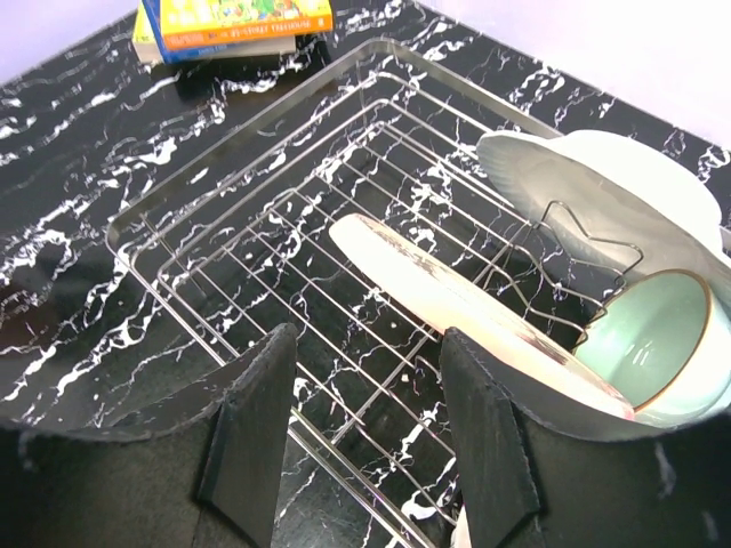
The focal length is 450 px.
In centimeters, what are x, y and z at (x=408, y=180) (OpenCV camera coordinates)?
(4.1, -10.5, 47.9)

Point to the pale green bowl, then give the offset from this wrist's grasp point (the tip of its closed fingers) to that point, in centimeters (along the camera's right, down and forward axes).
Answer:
(657, 337), offset (20.5, 2.2, 16.4)

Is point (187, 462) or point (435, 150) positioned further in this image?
point (435, 150)

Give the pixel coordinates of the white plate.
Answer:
(594, 183)

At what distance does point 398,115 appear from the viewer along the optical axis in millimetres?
525

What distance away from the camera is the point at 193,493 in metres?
0.065

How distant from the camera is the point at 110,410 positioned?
1.192ft

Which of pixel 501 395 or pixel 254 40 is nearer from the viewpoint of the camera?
pixel 501 395

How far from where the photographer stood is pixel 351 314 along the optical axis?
406mm

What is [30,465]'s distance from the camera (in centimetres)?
3.9

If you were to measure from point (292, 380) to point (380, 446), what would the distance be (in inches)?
9.21

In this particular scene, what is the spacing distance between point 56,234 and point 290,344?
42.3 cm

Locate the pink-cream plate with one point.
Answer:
[480, 308]

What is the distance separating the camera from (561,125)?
0.524 metres

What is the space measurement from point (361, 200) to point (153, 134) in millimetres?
255

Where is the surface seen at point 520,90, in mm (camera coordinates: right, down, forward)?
(186, -233, 549)

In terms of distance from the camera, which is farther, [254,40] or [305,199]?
[254,40]

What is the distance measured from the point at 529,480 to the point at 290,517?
31.3cm

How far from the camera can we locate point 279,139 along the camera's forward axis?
0.505m

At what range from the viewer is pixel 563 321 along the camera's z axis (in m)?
0.409
